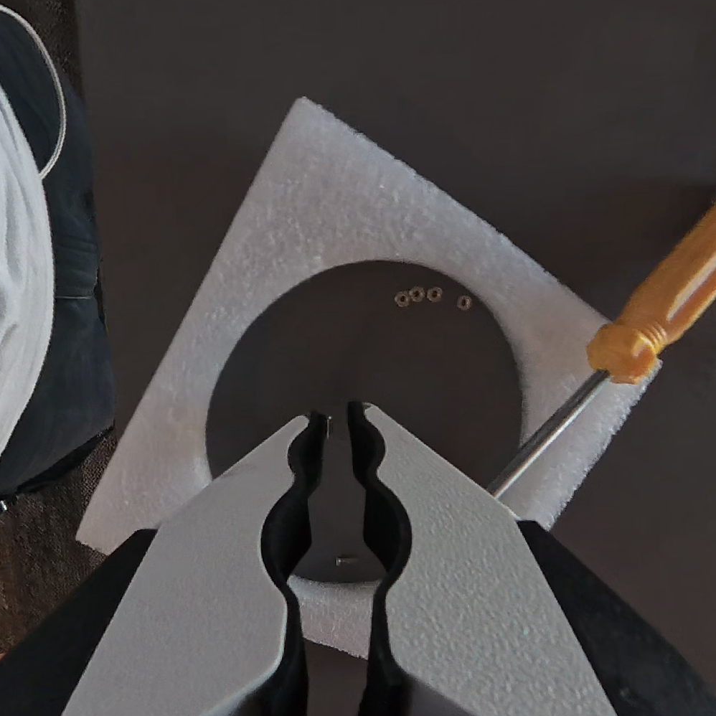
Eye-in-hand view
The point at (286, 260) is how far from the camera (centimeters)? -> About 14cm
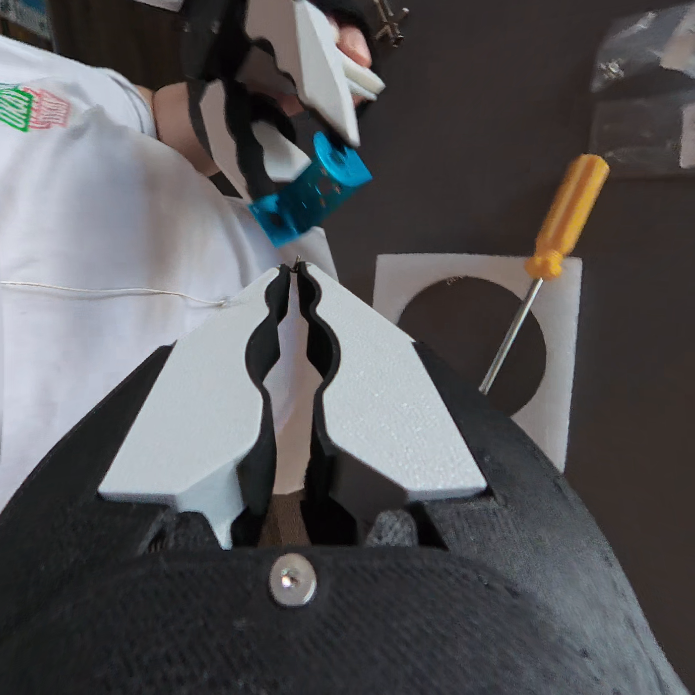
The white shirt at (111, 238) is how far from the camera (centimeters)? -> About 26cm
